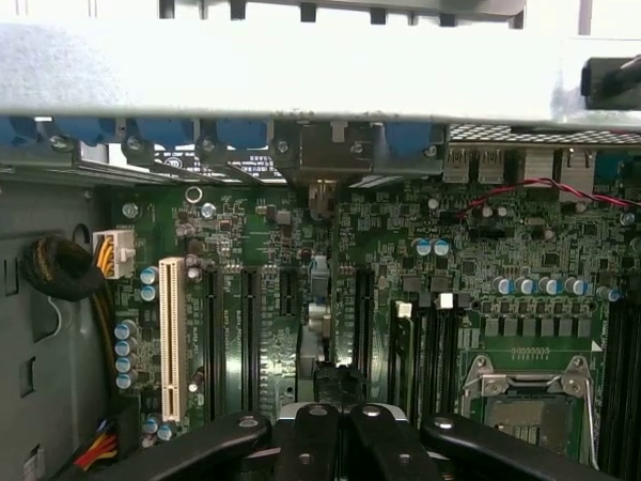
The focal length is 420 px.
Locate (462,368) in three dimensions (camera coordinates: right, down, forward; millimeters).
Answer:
(79, 72, 235)

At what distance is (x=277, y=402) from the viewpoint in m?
0.233

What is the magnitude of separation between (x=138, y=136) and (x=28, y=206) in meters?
0.089

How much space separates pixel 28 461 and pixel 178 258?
107mm

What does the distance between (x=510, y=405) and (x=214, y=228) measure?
0.634 feet

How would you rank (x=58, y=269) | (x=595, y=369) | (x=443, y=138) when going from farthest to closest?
(x=595, y=369) > (x=58, y=269) > (x=443, y=138)

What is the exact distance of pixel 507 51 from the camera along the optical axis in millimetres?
75

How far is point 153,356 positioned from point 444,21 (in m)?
0.251

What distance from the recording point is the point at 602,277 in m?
0.233

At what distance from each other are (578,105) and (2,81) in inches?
4.06

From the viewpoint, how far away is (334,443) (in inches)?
3.54

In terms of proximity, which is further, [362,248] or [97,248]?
[362,248]

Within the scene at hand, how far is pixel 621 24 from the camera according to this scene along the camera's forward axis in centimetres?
24.5

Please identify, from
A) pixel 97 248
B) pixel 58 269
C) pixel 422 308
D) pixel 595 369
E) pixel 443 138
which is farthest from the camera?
pixel 595 369

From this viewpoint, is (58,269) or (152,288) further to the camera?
(152,288)

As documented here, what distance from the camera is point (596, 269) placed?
23.4 centimetres

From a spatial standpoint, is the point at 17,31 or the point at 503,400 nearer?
the point at 17,31

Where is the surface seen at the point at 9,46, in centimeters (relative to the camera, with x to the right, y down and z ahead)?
(-5.4, -3.4, 7.2)

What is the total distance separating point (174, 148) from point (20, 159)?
0.044 m

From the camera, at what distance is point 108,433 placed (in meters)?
0.205

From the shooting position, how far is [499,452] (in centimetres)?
8.8

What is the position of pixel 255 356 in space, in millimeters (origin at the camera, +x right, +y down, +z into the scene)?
(-36, 64, 231)

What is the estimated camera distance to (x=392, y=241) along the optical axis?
0.229 metres
